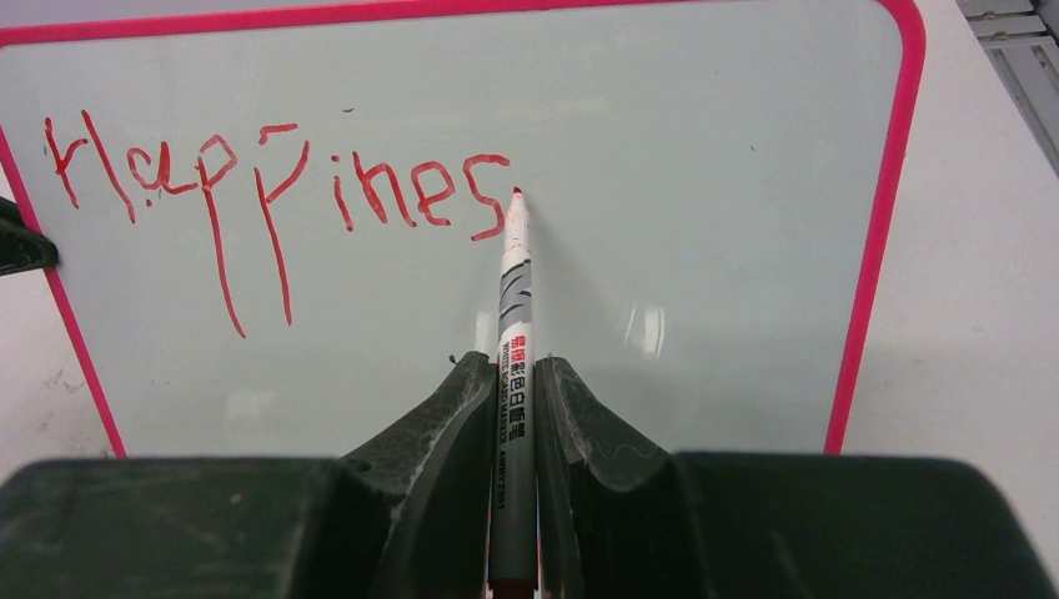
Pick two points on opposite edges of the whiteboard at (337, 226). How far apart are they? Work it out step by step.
Actual size ≈ 33.6 cm
Edges: (41, 229), (887, 223)
Size in pixels = sqrt((887 - 41)^2 + (229 - 223)^2) = 846 px
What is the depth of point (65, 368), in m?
0.426
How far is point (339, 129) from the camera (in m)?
0.203
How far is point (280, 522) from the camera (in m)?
0.030
